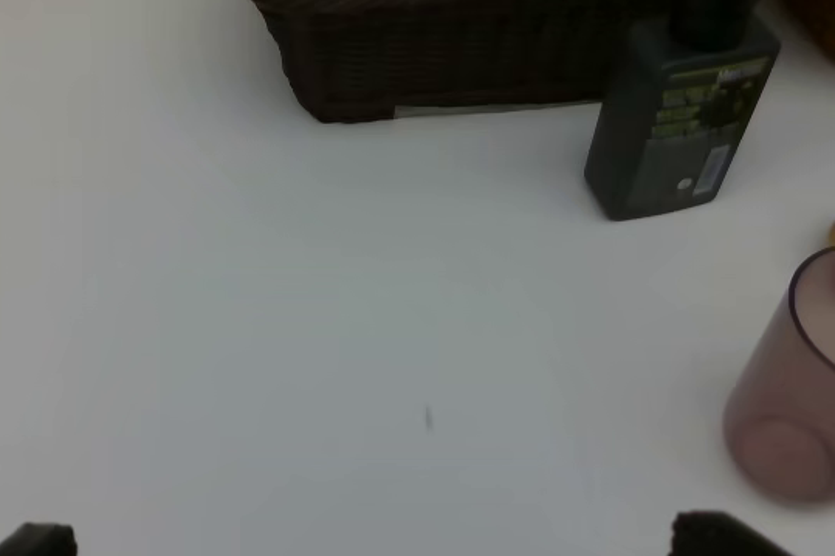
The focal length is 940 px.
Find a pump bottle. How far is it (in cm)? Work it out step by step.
Position in the image: (682, 129)
Endpoints: (623, 57), (752, 112)
Apparent size = sqrt((752 - 623)^2 + (112 - 57)^2) = 140 px
Physical size: about 6.9 cm
Distance = focal length * physical size / apparent size = 940 * 6.9 / 140 = 46.3 cm
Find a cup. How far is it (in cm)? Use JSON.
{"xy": [789, 406], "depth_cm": 36.0}
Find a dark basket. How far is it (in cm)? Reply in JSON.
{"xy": [465, 34], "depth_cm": 50.5}
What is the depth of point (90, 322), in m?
0.470
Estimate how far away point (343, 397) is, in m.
0.443
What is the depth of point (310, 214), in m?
0.518
